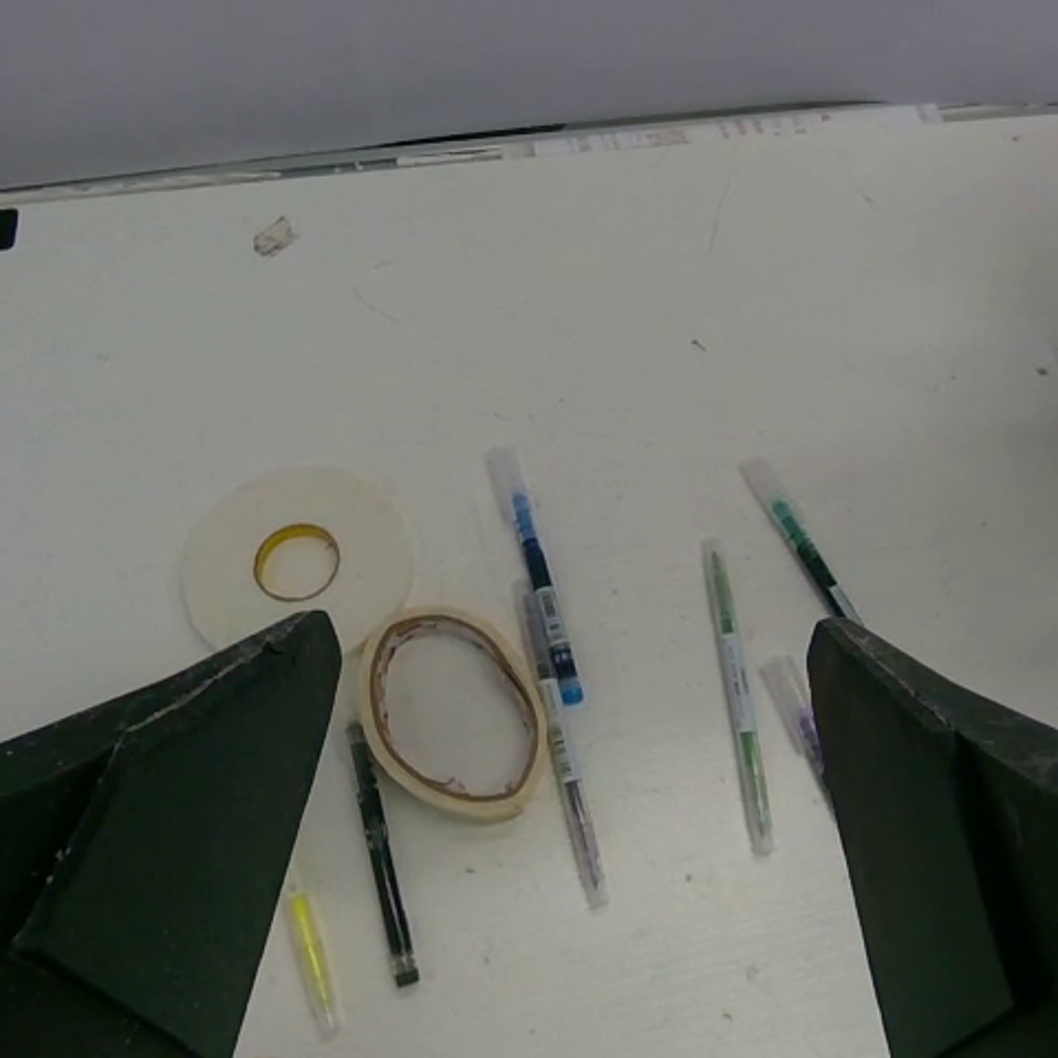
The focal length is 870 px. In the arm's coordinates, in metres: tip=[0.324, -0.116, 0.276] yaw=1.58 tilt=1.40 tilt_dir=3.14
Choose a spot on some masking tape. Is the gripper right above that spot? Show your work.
Masking tape: at (452, 799)
Spot straight below the gripper: (543, 868)
Error right in the picture ≈ -0.040 m
Error up in the picture ≈ 0.024 m
Picture right, in the arm's axes = (cos(yaw), sin(yaw)) = (cos(1.58), sin(1.58)) = (-0.009, 1.000)
Picture up, in the arm's axes = (-sin(yaw), cos(yaw)) = (-1.000, -0.009)
Move = error right × picture right + error up × picture up = -0.040 × (-0.009, 1.000) + 0.024 × (-1.000, -0.009) = (-0.024, -0.040) m
Goal = tip + move = (0.324, -0.116) + (-0.024, -0.040) = (0.300, -0.156) m
Length of the move = √((-0.024)² + (-0.040)²) = 0.047 m
Lined up (within 0.02 m)? 0.047 ≥ 0.02, so no
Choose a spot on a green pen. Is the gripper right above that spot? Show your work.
Green pen: at (717, 571)
Spot straight below the gripper: (543, 868)
Error right in the picture ≈ 0.081 m
Error up in the picture ≈ 0.141 m
Picture right, in the arm's axes = (cos(yaw), sin(yaw)) = (cos(1.58), sin(1.58)) = (-0.009, 1.000)
Picture up, in the arm's axes = (-sin(yaw), cos(yaw)) = (-1.000, -0.009)
Move = error right × picture right + error up × picture up = 0.081 × (-0.009, 1.000) + 0.141 × (-1.000, -0.009) = (-0.142, 0.080) m
Goal = tip + move = (0.324, -0.116) + (-0.142, 0.080) = (0.182, -0.036) m
Length of the move = √((-0.142)² + 0.080²) = 0.163 m
Lined up (within 0.02 m)? 0.163 ≥ 0.02, so no
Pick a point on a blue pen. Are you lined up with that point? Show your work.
Blue pen: at (501, 461)
Spot straight below the gripper: (543, 868)
Error right in the picture ≈ -0.030 m
Error up in the picture ≈ 0.203 m
Picture right, in the arm's axes = (cos(yaw), sin(yaw)) = (cos(1.58), sin(1.58)) = (-0.009, 1.000)
Picture up, in the arm's axes = (-sin(yaw), cos(yaw)) = (-1.000, -0.009)
Move = error right × picture right + error up × picture up = -0.030 × (-0.009, 1.000) + 0.203 × (-1.000, -0.009) = (-0.203, -0.032) m
Goal = tip + move = (0.324, -0.116) + (-0.203, -0.032) = (0.121, -0.148) m
Length of the move = √((-0.203)² + (-0.032)²) = 0.206 m
Lined up (within 0.02 m)? 0.206 ≥ 0.02, so no
